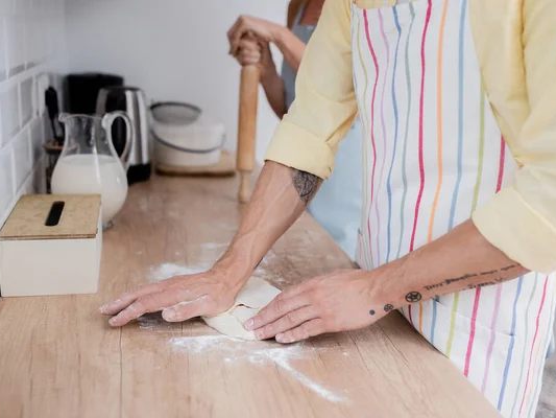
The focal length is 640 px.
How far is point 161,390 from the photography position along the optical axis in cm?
64

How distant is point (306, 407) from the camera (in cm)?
62

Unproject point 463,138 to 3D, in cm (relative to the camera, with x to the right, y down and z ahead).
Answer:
(22, -8, 74)

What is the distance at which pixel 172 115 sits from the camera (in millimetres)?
1777

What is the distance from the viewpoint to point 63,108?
1.66m

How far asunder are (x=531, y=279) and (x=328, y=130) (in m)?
0.37

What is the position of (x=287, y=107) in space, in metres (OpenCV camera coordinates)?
(0.03, -0.27, 1.72)

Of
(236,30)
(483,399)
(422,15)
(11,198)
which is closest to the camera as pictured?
(483,399)

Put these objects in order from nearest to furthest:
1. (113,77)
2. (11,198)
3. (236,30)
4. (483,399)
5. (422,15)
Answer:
(483,399), (422,15), (11,198), (236,30), (113,77)

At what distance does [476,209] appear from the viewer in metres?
0.71

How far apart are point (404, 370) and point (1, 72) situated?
0.70m

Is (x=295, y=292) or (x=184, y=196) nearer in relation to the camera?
(x=295, y=292)

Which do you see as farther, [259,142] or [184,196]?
[259,142]

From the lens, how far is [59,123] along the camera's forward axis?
53.6 inches

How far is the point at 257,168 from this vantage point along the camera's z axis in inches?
70.6

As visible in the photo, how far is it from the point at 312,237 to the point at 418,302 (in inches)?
16.7

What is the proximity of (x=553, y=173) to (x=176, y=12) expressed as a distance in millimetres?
1452

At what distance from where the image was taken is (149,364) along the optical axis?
686 mm

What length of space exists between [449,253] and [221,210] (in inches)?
28.7

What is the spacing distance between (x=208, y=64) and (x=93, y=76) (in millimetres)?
366

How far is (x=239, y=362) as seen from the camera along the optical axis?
0.70 m

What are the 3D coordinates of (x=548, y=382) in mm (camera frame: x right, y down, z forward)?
(1009, 649, 2374)

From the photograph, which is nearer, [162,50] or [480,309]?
[480,309]
